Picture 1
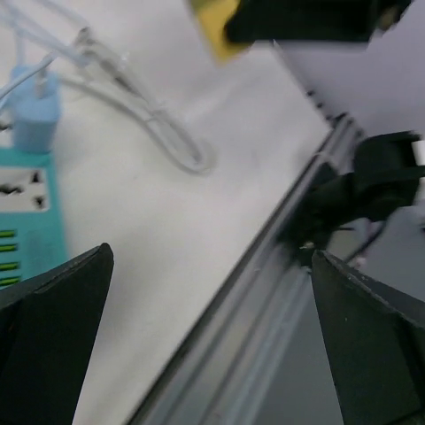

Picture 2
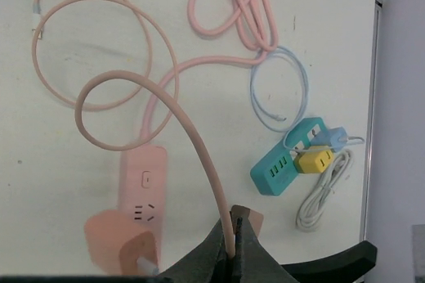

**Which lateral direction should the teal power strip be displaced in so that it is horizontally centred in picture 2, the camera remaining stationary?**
left

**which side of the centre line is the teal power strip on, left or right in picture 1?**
left

